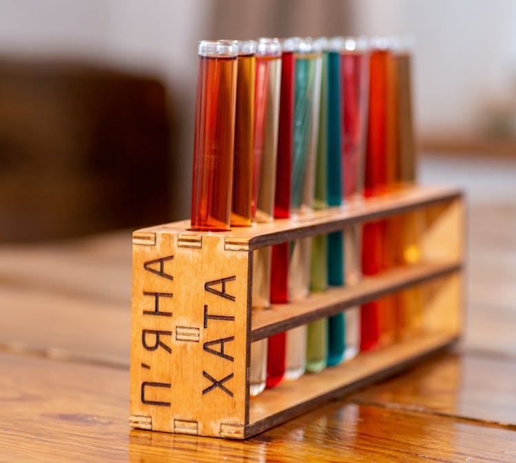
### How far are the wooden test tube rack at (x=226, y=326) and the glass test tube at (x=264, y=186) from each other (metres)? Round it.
0.08 m

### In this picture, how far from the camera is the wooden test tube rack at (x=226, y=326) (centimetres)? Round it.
59 cm

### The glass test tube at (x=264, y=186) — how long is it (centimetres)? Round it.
15 cm

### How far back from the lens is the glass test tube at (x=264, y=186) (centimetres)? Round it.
64 cm

